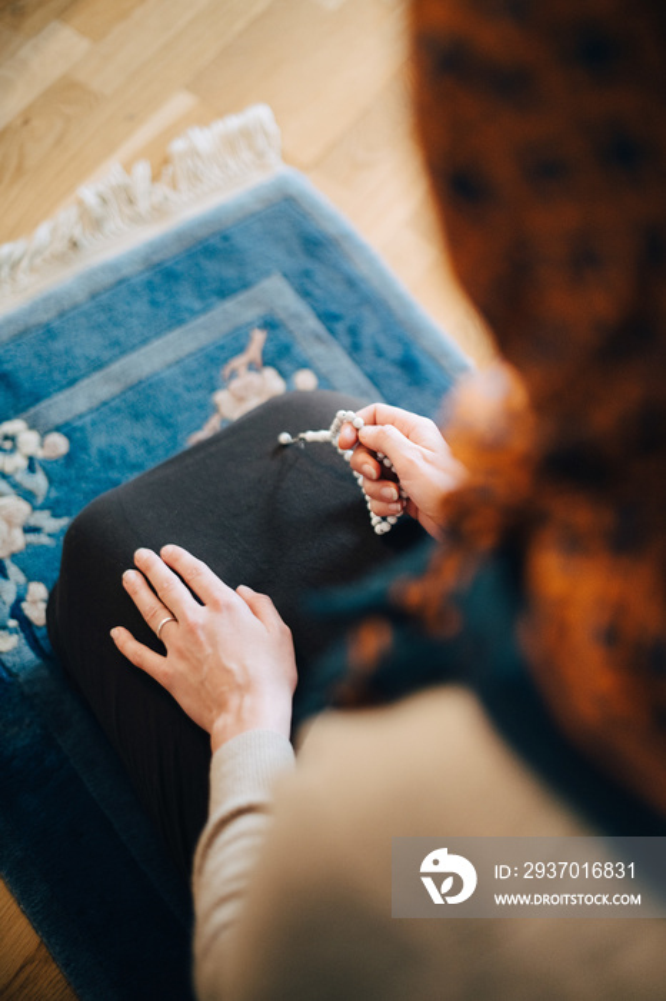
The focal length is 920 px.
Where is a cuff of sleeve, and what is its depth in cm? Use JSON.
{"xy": [247, 768], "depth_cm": 66.1}
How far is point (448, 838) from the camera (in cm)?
54.7
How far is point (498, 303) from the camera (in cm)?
48.8
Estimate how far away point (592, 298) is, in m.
0.456
